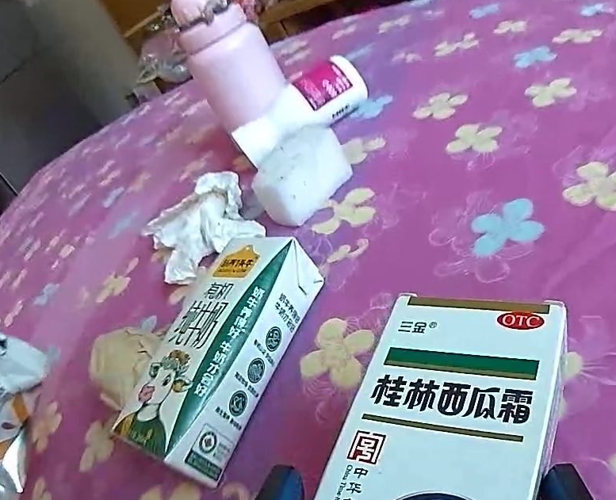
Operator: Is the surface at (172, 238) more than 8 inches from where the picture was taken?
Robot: yes
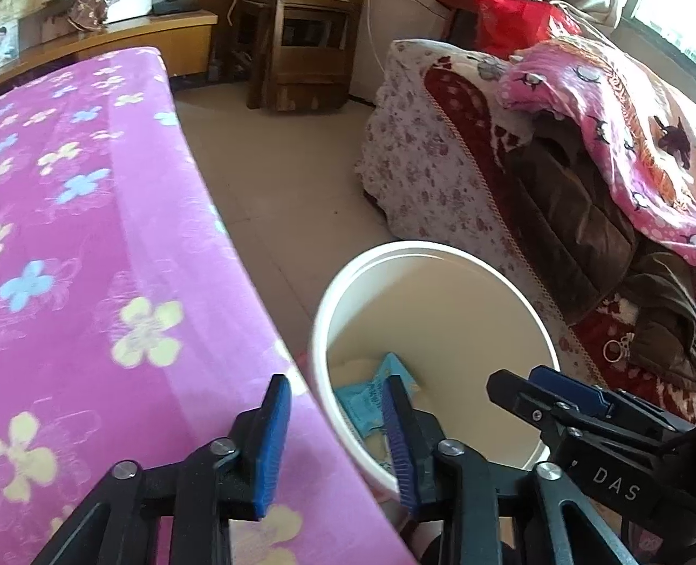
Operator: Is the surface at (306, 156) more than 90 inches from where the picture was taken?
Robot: no
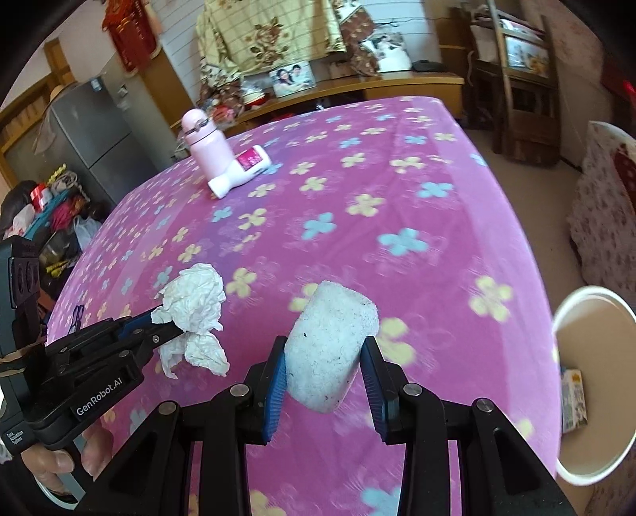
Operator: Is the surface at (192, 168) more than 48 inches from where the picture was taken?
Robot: no
